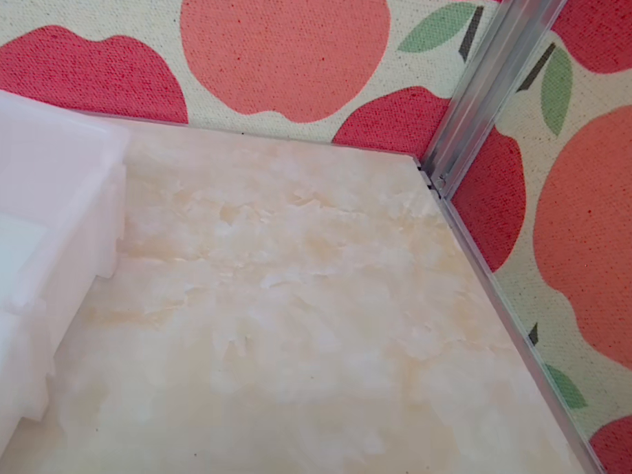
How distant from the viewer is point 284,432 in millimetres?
237

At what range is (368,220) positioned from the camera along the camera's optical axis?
391 millimetres

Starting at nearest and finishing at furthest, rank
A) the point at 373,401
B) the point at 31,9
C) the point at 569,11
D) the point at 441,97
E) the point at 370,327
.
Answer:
1. the point at 373,401
2. the point at 370,327
3. the point at 31,9
4. the point at 569,11
5. the point at 441,97

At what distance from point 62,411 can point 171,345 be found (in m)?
0.066

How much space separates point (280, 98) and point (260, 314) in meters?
0.243

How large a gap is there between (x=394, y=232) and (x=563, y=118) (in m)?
0.161

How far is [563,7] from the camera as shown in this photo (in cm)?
43.0

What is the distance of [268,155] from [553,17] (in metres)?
0.258

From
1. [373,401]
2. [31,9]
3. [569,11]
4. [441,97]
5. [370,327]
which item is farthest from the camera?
[441,97]

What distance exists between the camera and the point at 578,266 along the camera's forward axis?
0.388m

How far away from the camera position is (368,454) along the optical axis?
24.5 centimetres

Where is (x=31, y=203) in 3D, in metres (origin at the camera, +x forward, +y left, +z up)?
(0.272, 0.182, 0.020)

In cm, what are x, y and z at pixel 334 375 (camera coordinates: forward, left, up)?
(27.3, -0.9, -7.6)

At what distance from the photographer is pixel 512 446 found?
0.913 ft

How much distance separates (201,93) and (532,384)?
13.72 inches

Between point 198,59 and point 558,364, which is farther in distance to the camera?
point 198,59

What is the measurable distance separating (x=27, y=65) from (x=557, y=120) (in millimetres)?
451

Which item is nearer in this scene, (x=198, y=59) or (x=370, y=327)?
(x=370, y=327)

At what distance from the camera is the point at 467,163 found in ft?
1.688

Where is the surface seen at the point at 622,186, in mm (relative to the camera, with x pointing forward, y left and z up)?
(364, -206, 30)

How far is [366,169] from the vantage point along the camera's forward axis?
1.456ft

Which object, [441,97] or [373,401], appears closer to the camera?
[373,401]

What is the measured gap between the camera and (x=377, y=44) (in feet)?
1.487
